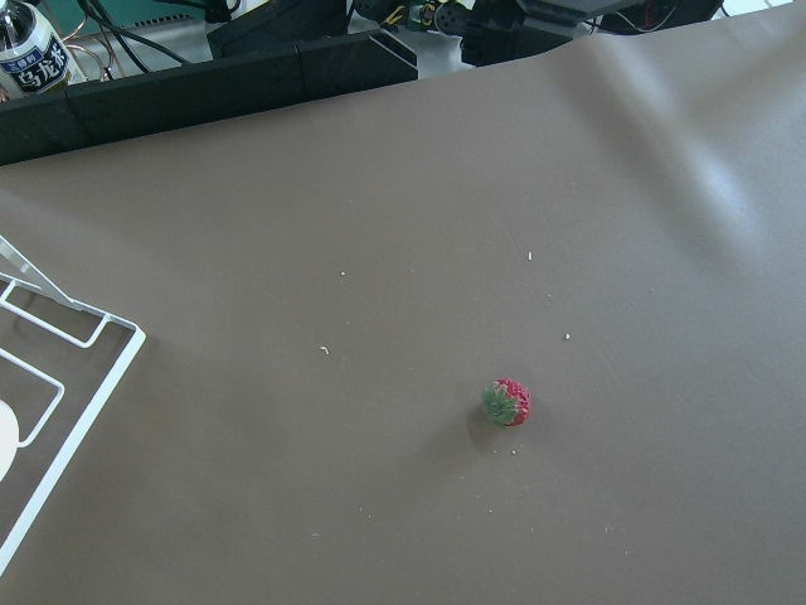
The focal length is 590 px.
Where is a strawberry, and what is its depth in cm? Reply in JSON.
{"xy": [508, 400], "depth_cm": 37.7}
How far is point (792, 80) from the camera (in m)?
0.556
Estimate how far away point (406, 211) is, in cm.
47.4
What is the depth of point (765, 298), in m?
0.451
